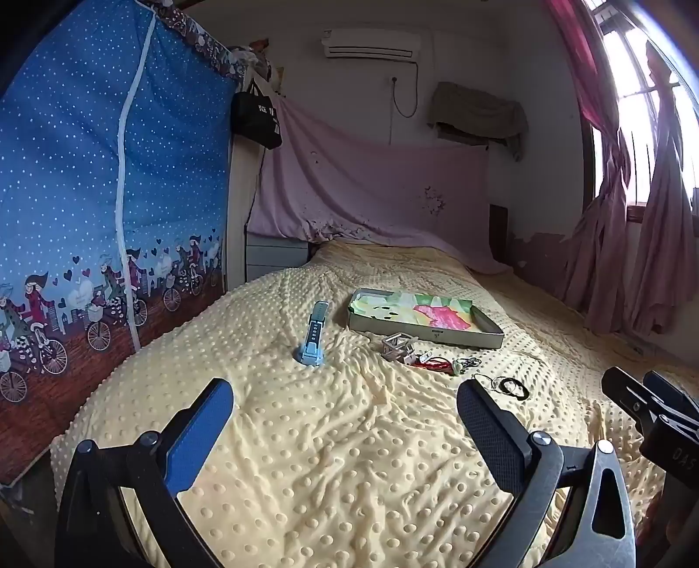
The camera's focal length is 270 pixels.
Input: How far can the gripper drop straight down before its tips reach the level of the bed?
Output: 152 mm
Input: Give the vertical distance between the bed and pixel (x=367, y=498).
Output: 0 mm
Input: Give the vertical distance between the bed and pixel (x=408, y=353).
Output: 21 mm
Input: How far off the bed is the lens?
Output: 230 mm
